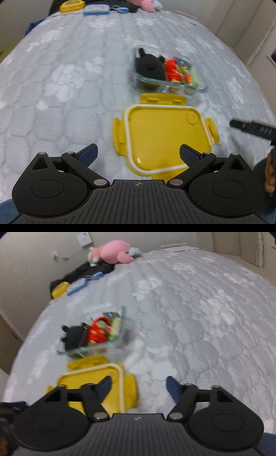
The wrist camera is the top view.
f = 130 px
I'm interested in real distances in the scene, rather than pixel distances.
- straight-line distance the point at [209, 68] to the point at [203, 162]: 497 mm
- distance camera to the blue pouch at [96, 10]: 529 mm
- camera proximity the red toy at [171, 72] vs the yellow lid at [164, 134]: the yellow lid
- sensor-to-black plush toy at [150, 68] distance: 253 mm
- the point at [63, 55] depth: 309 mm
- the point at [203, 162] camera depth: 78 mm
